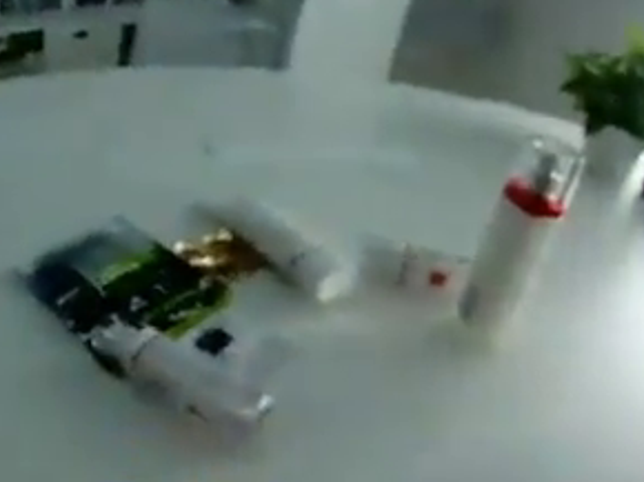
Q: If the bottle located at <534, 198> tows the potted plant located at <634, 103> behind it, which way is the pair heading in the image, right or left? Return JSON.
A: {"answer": "left"}
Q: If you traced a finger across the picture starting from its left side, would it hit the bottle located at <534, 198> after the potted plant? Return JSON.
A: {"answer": "no"}
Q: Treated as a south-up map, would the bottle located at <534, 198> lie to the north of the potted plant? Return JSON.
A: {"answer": "yes"}
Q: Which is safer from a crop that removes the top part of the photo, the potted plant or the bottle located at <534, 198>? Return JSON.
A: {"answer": "the bottle"}
